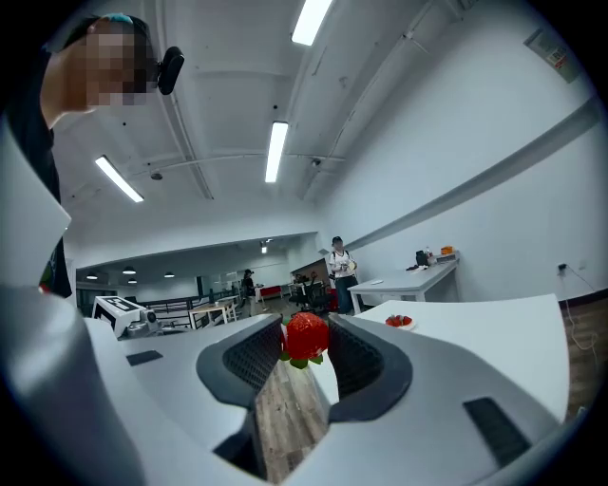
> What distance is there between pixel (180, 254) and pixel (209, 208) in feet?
11.1
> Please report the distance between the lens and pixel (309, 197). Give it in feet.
13.2
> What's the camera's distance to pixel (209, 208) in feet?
10.4
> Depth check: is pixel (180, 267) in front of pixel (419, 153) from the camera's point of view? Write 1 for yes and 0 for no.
0
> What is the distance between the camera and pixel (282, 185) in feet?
11.5
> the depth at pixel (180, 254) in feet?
15.6
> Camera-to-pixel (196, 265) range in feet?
15.9
